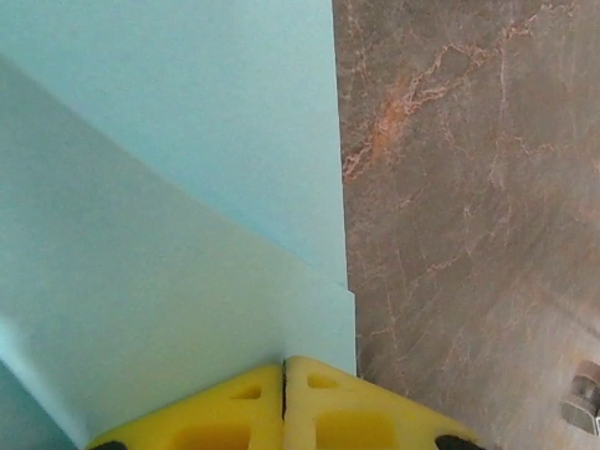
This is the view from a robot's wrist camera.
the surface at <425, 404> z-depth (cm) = 15.2
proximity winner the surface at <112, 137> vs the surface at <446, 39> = surface at <112, 137>
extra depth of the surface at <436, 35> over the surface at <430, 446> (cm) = 5.4
